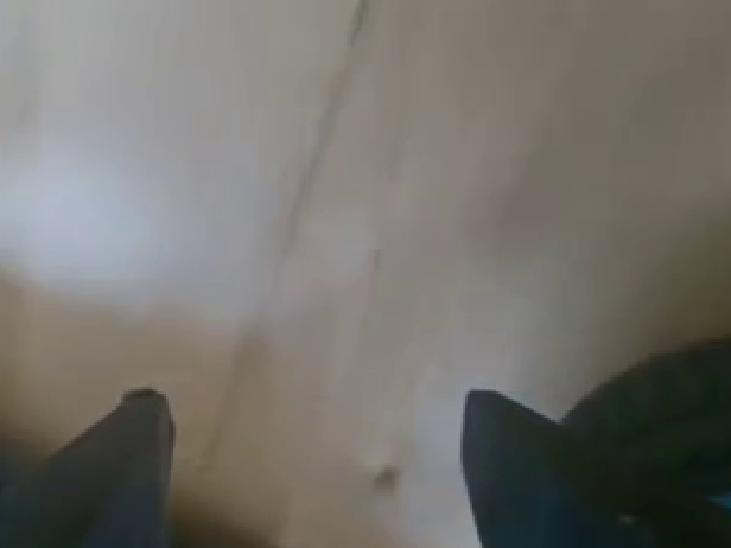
depth order the spot at 570,264 vs the spot at 79,392 - farther: spot at 79,392
depth of the spot at 41,269 (cm): 14.3
the spot at 473,459 z distance from camera (cm): 10.4
